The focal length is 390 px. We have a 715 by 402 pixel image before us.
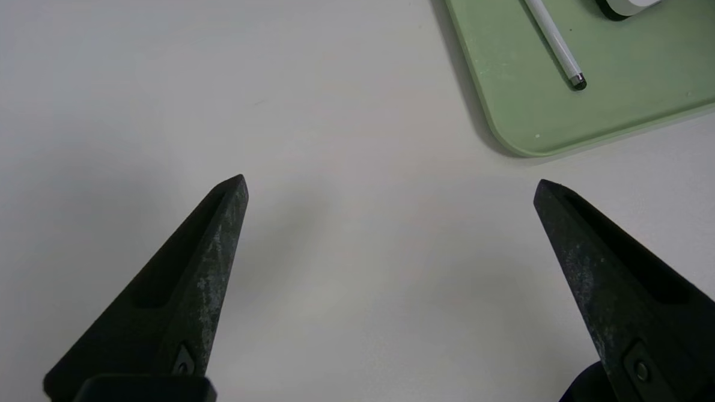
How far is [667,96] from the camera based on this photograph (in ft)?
0.917

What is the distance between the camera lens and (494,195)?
0.267 meters

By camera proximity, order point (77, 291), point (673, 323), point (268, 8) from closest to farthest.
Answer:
1. point (673, 323)
2. point (77, 291)
3. point (268, 8)

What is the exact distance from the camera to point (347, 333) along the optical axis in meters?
0.251

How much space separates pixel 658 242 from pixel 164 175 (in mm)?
344

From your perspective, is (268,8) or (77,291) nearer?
(77,291)

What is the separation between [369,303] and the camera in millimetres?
254

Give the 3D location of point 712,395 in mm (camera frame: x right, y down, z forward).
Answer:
(56, 31, 61)

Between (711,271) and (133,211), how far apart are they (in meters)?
0.398

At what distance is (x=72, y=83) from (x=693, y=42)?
0.450 metres

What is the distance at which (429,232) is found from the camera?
0.262m

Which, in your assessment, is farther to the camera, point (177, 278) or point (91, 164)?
point (91, 164)

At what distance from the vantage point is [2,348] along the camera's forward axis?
241 mm

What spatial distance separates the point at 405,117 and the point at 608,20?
0.172 m

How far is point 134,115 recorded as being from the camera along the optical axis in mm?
264

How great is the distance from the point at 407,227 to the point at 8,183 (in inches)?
10.46

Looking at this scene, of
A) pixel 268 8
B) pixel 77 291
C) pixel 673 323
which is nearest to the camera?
pixel 673 323

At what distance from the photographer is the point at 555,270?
262 millimetres

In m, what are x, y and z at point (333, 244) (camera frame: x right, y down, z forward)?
(-0.016, 0.029, 0.258)

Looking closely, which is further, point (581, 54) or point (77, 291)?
point (581, 54)

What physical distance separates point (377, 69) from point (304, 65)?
52mm

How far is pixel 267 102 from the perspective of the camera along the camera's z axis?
269 millimetres

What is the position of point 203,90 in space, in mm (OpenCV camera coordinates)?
(-106, -76, 268)
